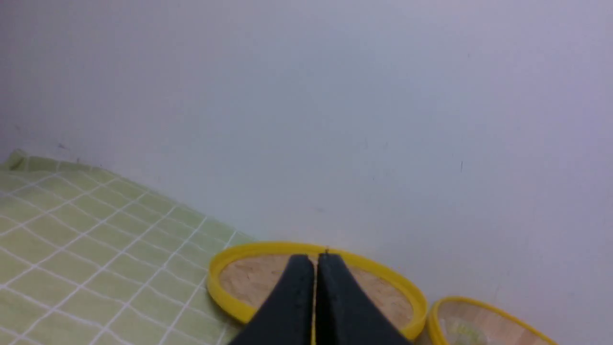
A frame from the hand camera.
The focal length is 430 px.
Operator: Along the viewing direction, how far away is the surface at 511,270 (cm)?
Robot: The camera is 61.5 centimeters from the surface at 511,270.
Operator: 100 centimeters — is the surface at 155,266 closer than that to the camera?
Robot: Yep.
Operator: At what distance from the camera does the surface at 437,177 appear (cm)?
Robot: The depth is 59.6 centimeters.
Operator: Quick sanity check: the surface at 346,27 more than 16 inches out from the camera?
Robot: Yep.
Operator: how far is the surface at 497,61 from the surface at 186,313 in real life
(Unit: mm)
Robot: About 473 millimeters, straight-line.
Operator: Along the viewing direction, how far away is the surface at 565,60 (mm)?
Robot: About 537 millimeters from the camera.
